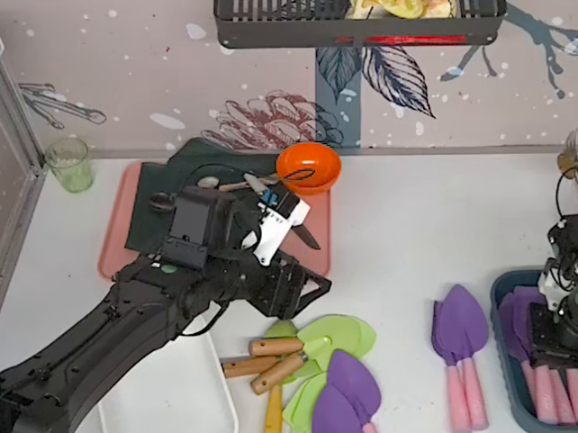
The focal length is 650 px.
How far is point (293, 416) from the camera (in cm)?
88.8
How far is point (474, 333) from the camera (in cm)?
97.3
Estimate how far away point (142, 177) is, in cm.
118.5
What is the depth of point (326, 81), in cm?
118.2
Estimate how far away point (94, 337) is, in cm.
54.3
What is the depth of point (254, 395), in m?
0.912
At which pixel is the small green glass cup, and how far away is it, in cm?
(69, 157), 118.0 cm
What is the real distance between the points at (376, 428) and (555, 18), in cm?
72.4
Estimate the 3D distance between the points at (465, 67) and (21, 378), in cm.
91.7
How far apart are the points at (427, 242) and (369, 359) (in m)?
0.234
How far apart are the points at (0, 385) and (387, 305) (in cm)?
63.9
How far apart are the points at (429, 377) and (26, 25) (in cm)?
85.2
